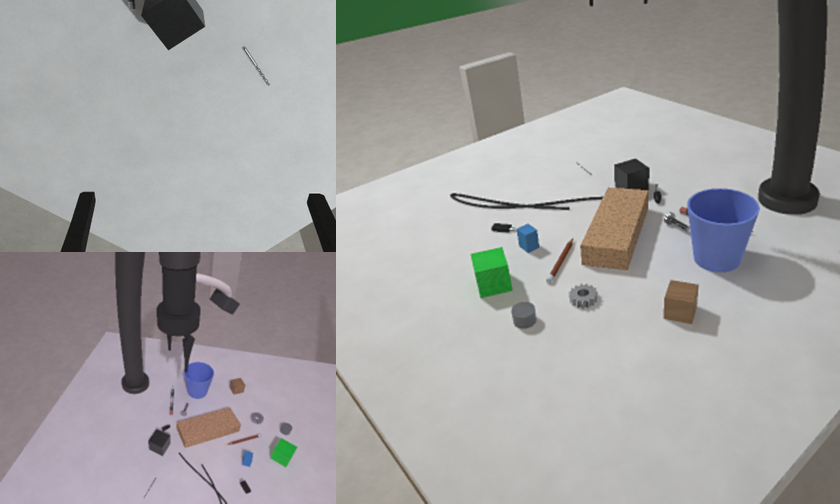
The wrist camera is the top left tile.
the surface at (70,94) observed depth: 17.7 in
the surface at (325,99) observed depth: 17.5 in
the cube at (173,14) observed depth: 13.6 in
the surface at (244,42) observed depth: 16.0 in
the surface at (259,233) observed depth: 23.3 in
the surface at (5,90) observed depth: 17.7 in
